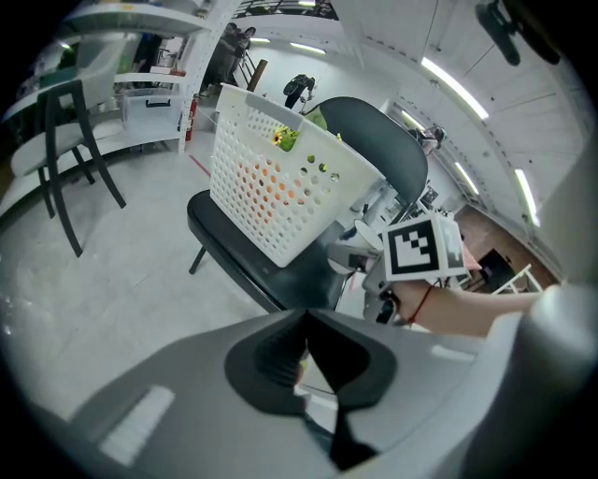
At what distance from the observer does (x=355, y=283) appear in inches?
37.47

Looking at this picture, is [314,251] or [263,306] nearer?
[263,306]

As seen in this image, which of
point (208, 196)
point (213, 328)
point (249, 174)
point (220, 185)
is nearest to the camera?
point (249, 174)

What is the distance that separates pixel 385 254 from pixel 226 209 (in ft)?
0.878

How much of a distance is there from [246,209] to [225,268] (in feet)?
0.372

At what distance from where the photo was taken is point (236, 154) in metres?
0.170

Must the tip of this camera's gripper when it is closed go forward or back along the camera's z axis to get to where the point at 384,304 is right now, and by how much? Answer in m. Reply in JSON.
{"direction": "forward", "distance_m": 0.056}

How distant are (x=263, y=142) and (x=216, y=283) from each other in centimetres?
57.8

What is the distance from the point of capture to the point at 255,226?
224 millimetres

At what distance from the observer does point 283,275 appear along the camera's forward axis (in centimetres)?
24.7

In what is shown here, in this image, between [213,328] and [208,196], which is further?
[213,328]

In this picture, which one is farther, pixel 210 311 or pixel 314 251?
pixel 210 311

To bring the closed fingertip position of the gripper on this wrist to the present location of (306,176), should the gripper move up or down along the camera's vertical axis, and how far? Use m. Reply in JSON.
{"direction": "up", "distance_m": 0.120}

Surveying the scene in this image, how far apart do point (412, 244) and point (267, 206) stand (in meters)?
0.183

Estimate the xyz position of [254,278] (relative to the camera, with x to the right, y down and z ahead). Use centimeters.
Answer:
(-8.0, 6.4, 21.9)

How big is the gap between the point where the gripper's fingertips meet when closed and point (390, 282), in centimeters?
9.9

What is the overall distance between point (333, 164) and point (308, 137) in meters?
0.033

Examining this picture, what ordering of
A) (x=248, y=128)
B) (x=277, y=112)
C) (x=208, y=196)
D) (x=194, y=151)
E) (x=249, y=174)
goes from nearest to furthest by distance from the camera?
(x=277, y=112) < (x=248, y=128) < (x=249, y=174) < (x=208, y=196) < (x=194, y=151)

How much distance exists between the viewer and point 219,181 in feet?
0.717

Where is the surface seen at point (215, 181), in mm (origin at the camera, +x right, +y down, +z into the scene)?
(-162, -107, 224)

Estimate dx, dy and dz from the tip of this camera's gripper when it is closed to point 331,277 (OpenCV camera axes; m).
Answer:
(0.054, 0.032, 0.197)

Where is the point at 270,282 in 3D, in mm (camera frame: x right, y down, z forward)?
(-55, 72, 227)

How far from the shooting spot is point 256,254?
0.243 meters

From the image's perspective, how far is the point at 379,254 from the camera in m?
0.168

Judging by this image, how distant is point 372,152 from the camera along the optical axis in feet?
1.188

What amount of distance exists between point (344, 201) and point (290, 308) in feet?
0.599

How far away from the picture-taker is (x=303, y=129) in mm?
107
